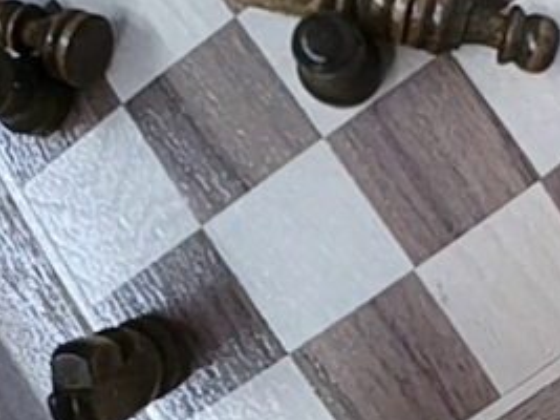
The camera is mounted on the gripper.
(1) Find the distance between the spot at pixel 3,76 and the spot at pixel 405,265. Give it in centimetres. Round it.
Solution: 8 cm.
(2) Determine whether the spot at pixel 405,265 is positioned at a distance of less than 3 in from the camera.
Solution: No.
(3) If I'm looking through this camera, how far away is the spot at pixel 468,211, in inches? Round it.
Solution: 5 in.
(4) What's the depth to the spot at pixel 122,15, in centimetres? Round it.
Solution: 14 cm.
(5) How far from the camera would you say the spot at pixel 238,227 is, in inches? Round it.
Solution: 6 in.
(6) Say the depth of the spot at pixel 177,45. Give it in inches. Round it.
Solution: 6 in.
